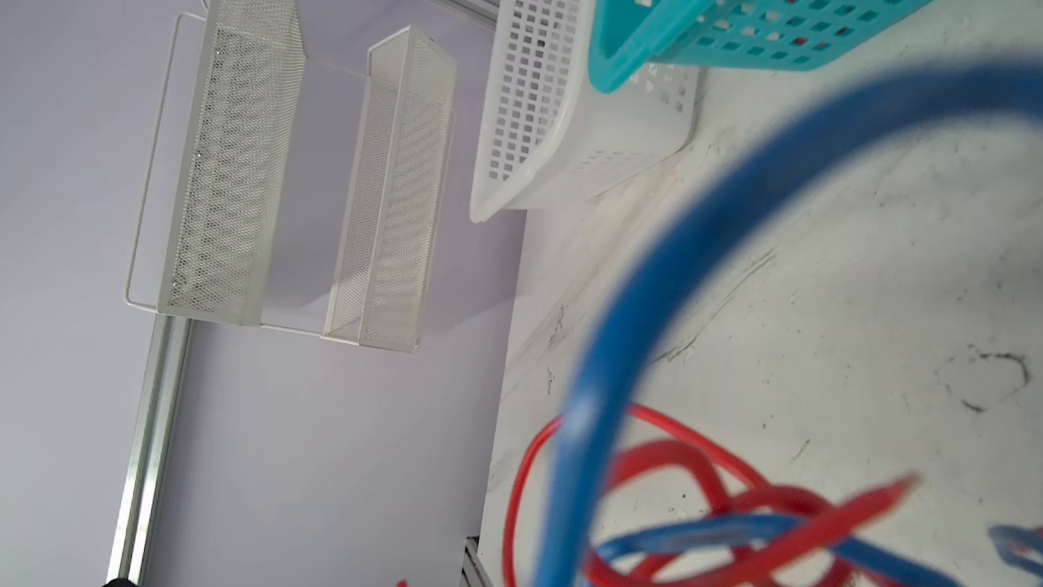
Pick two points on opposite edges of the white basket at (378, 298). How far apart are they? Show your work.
True size ≈ 31.4 cm
Opposite edges: (370, 345), (420, 32)
Apparent size = √((420 - 370)² + (345 - 32)²) = 317 px
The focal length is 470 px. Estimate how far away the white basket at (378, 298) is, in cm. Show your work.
Depth = focal length · true size / apparent size = 470 · 31.4 / 317 = 46.6 cm
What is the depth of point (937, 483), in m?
0.159
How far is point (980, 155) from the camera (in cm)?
16.2
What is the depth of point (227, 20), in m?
0.435
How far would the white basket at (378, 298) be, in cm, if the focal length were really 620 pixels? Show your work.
Depth = focal length · true size / apparent size = 620 · 31.4 / 317 = 61.4 cm
